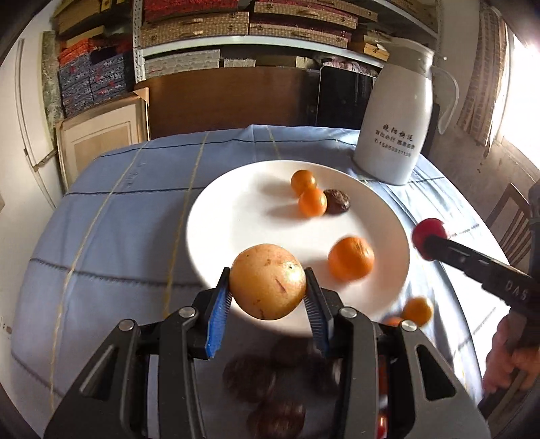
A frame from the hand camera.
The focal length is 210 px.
Give me the width of the pale yellow-orange round fruit at (267,278), please.
About 1.5 inches, judging by the image.
Which is at a greater distance from the camera, the red fruit at (432,226) or the tall white thermos jug at (400,104)?
I think the tall white thermos jug.
